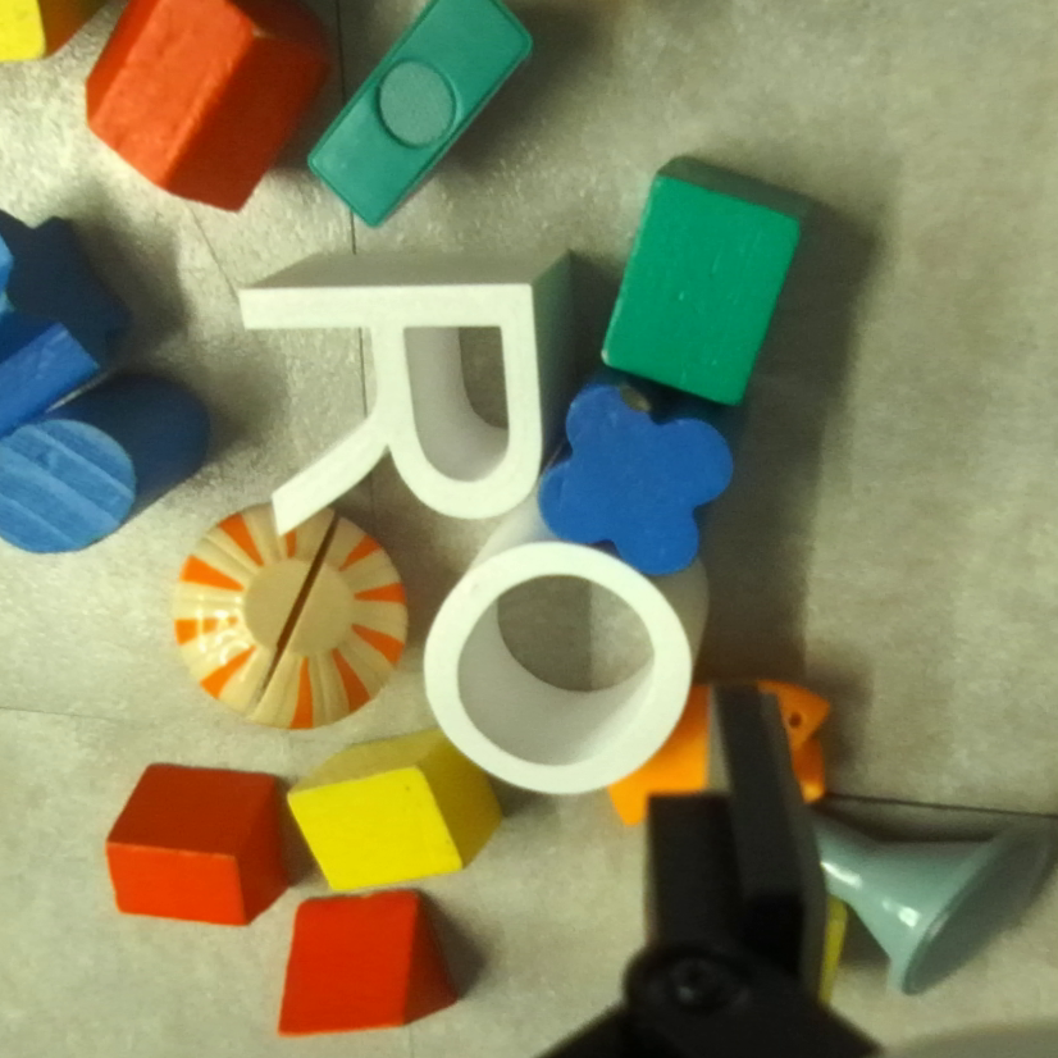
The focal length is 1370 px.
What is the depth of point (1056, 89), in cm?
27.9
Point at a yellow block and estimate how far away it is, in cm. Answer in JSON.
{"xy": [400, 819], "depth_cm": 35.3}
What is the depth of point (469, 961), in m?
0.42
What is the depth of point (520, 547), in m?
0.31
